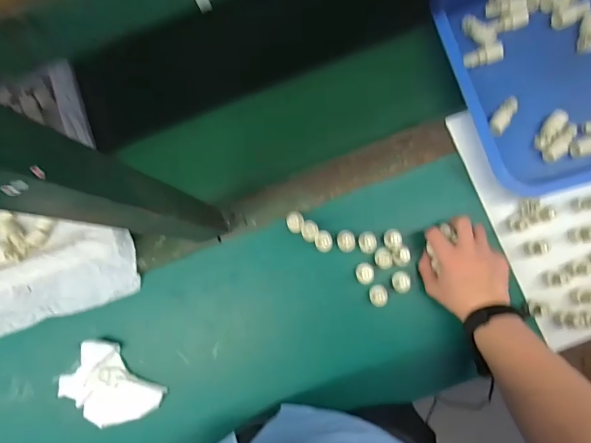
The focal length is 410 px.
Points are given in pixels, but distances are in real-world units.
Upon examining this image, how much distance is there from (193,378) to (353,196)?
351mm

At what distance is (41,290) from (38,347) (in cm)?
8.8

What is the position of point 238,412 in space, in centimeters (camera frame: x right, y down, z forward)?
(-8.0, 27.1, 58.1)

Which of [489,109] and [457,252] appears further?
[489,109]

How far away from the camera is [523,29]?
0.598m

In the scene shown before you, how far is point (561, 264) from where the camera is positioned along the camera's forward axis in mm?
553

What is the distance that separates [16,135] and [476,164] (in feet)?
1.826

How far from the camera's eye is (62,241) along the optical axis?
0.602 m

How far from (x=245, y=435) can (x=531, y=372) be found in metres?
0.317

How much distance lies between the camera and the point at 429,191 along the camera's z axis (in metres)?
0.590

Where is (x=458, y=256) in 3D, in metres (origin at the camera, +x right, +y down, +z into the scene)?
(0.202, 0.043, 0.510)

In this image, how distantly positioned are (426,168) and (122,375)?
0.533 m

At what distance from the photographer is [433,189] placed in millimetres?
591

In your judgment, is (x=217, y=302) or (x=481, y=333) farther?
(x=217, y=302)

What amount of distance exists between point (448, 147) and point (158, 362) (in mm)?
529

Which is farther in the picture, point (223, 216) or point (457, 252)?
point (223, 216)

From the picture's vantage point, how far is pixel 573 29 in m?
0.591

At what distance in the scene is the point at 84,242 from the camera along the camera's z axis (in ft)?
1.960

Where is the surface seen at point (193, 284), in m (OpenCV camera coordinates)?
(-0.151, 0.093, 0.606)

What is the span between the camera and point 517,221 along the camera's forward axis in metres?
0.548

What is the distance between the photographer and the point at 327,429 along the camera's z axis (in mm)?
450
